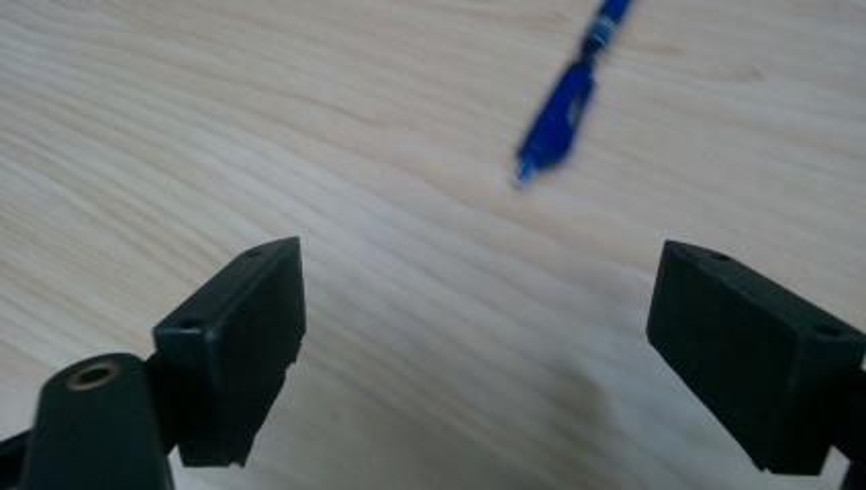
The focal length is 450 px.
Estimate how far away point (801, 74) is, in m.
0.179
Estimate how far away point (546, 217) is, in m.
0.142
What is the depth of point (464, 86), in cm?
17.4
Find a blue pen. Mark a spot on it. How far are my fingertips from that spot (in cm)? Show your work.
Where the fingertips would meet: at (467, 270), depth ≈ 11.2 cm
Blue pen: at (548, 139), depth ≈ 14.8 cm
Forward = object depth − fingertip depth = 14.8 − 11.2 = 3.6 cm
Right of the fingertips ≈ 3.0 cm
Down from the fingertips ≈ -4.2 cm
Distance = √(forward² + right² + down²) = √(3.6² + 3.0² + (-4.2)²) = 6.3 cm
